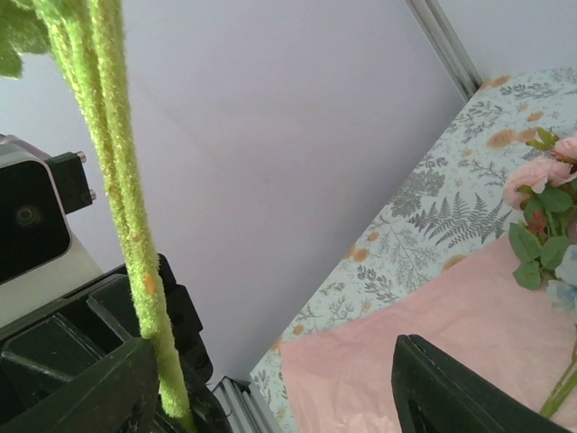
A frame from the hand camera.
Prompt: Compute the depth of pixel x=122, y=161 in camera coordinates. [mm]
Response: 75

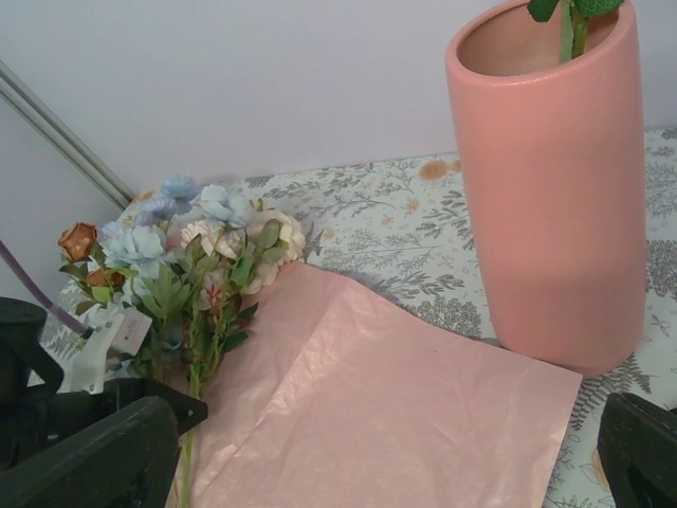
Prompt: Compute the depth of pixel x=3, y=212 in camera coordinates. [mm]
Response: 757

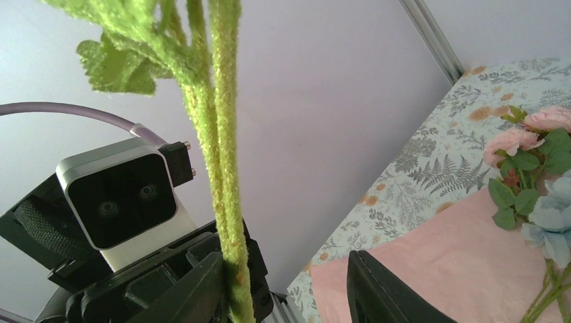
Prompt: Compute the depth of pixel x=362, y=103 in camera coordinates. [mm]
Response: 673

